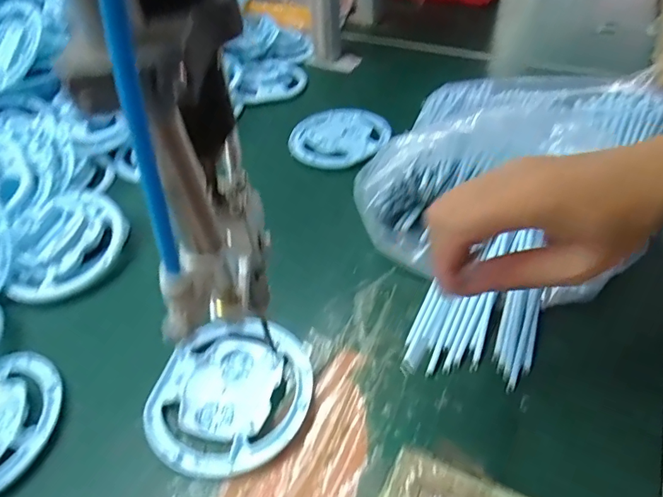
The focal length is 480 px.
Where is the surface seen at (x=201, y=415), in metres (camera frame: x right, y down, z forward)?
(-0.082, 0.106, 0.303)

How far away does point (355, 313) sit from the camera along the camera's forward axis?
0.365 meters

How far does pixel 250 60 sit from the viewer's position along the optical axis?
0.606 metres

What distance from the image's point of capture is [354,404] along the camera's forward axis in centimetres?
31.0

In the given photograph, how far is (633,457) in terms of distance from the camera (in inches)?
11.61

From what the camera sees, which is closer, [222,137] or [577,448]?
[222,137]

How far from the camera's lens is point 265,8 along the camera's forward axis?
69.3 cm

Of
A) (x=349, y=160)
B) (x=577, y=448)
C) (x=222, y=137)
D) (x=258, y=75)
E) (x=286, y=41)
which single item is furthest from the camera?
(x=286, y=41)

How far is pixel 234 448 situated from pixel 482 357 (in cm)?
17.2

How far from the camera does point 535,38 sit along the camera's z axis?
0.738 m

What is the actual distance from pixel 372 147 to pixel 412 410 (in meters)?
0.279

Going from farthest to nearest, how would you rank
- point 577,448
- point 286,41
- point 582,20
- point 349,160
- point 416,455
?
point 582,20, point 286,41, point 349,160, point 577,448, point 416,455

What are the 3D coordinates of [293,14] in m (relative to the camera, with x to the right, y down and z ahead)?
(-0.054, -0.329, 0.675)

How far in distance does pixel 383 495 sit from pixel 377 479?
0.027 m

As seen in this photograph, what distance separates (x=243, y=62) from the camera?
59.8 cm

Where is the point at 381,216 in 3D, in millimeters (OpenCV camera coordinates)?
(41, -27, 398)

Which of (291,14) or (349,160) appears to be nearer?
(349,160)

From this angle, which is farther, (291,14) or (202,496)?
(291,14)

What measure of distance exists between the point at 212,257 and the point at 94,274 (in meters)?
0.288

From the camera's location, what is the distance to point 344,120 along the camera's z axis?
541 millimetres

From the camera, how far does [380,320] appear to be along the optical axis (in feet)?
1.172

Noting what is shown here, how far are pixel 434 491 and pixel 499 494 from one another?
0.107 feet
